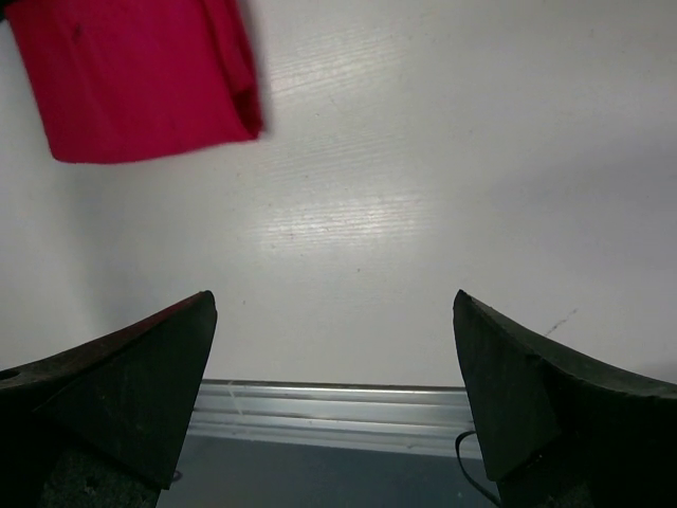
Figure out the depth difference between the spot at pixel (22, 294) and the closer spot at pixel (602, 52)
(1) 0.616 metres
(2) 1.183 metres
(3) 0.320 metres
(3)

Figure out the depth difference between the spot at pixel (251, 409) and the closer spot at pixel (449, 254)
(1) 0.340 metres
(2) 0.164 metres
(2)

Figure out the depth difference between the spot at pixel (412, 270) and the closer spot at pixel (569, 434)
(1) 0.314 metres
(2) 0.190 metres
(1)

the depth at the red t-shirt at (138, 74)?
(1) 0.676 metres
(2) 0.387 metres
(2)

From where this photo was taken, how far away is the spot at pixel (517, 258)?
(1) 0.350 metres
(2) 0.133 metres
(3) 0.216 metres
(4) 0.082 metres
(1)

